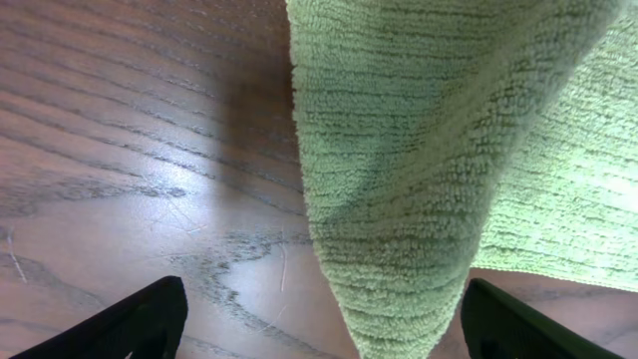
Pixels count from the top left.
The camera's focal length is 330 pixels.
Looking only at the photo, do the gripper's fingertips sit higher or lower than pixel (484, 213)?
lower
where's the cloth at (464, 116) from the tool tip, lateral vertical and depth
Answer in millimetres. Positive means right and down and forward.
[+48, -44, +35]
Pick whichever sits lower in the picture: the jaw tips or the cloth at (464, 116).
the jaw tips
